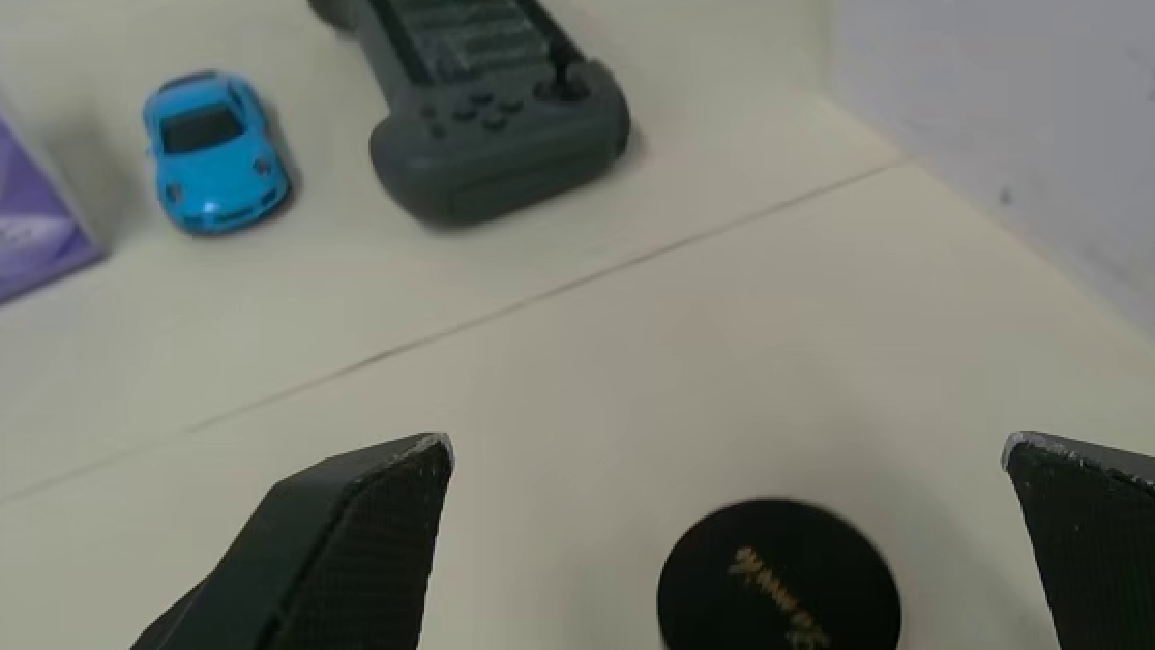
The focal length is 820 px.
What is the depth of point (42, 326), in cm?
27.9
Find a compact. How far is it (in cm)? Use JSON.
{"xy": [779, 613], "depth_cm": 16.8}
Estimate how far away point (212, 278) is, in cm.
28.9
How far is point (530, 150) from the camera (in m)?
0.29
